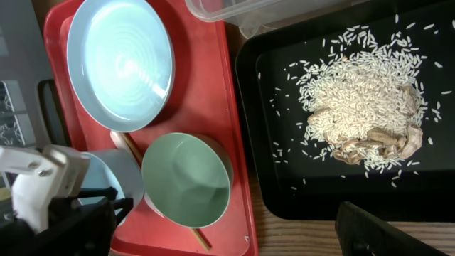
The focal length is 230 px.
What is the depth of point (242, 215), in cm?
30.3
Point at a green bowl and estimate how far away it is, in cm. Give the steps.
Pixel: (187, 166)
Edge pixels: (181, 225), (191, 135)
Apparent size = sqrt((191 - 181)^2 + (225 - 135)^2) = 91 px
Actual size ≈ 11.3 cm
Distance = focal length * actual size / apparent size = 230 * 11.3 / 91 = 28.6 cm
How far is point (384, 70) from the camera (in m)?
0.211
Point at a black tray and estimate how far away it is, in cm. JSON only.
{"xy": [417, 202], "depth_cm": 21.5}
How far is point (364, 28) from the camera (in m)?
0.211
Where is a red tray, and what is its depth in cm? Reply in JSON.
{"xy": [200, 111], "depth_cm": 29.6}
